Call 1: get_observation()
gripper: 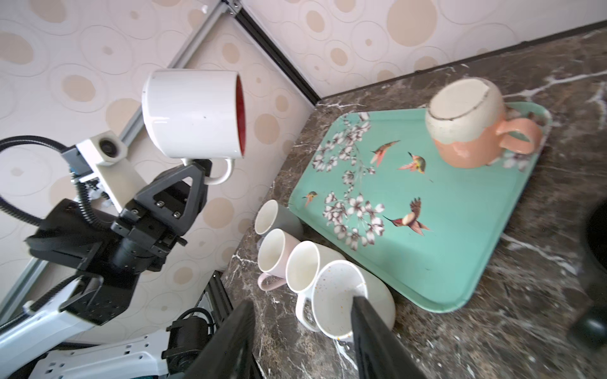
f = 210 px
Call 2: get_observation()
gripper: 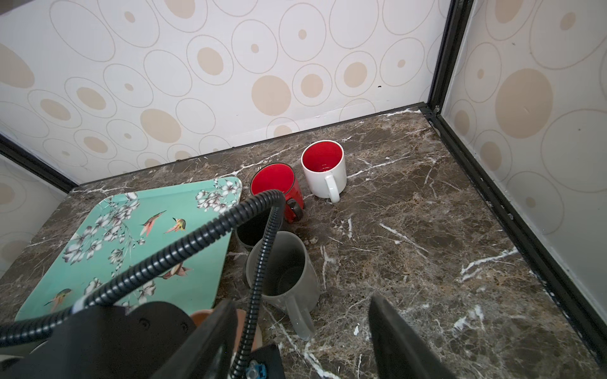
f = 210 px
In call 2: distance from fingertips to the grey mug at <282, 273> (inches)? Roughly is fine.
I estimate 11 in.
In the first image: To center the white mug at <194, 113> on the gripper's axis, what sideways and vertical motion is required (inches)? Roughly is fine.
Correction is 4 in left and 2 in up.
